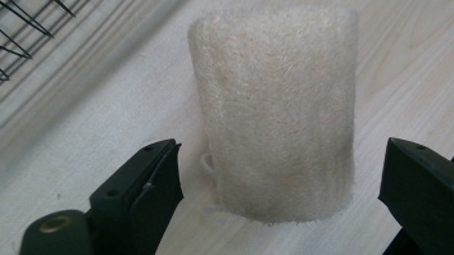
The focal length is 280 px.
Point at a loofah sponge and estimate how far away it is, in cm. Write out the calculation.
Location: (277, 112)
Edges: (270, 9), (282, 222)
Apparent size = sqrt((282 - 270)^2 + (222 - 9)^2) = 213 px
True size ≈ 7.3 cm
Depth = focal length * true size / apparent size = 280 * 7.3 / 213 = 9.6 cm
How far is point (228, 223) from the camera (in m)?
0.151
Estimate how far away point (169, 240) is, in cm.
14.4
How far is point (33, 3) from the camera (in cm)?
12.8
